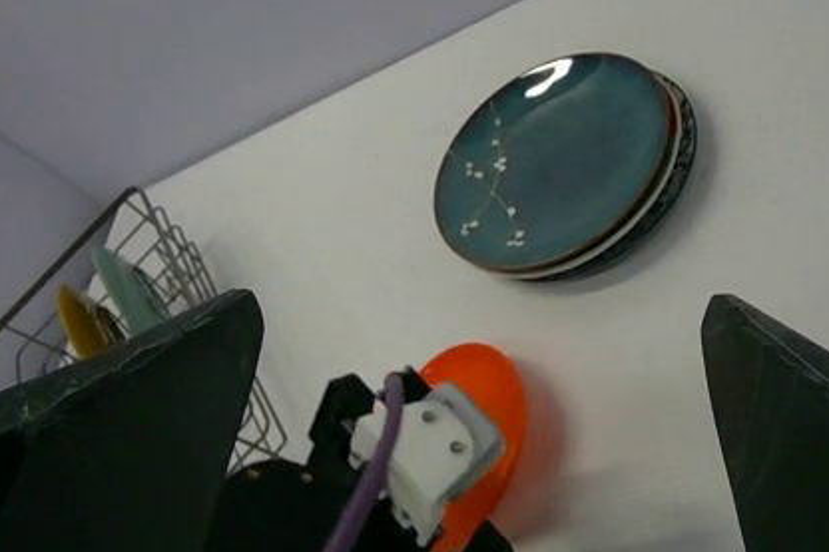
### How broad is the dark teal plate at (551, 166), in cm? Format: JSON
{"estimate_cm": 21}

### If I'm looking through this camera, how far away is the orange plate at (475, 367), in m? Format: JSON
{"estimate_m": 0.59}

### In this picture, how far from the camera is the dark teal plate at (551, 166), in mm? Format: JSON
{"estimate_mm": 658}

